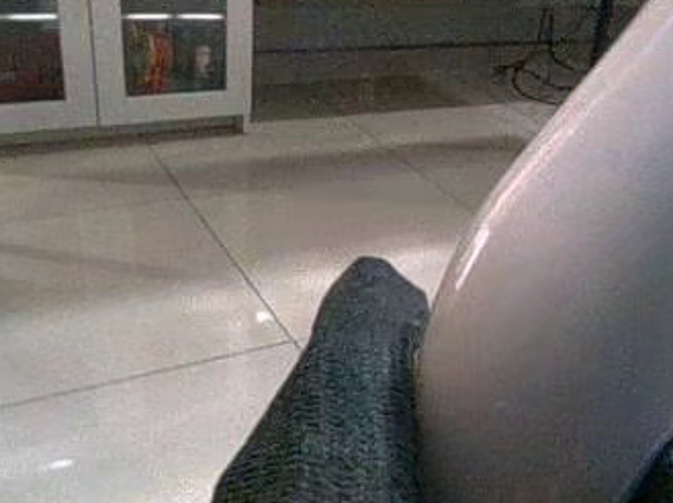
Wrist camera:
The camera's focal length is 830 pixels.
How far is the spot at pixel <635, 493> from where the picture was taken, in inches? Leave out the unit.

2.6

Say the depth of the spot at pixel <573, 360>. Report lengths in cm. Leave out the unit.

5.9

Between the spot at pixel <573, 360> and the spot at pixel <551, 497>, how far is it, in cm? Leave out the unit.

1.3

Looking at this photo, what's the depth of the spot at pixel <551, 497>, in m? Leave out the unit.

0.065

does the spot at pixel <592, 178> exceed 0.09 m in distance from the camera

no

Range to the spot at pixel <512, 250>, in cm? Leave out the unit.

6.3

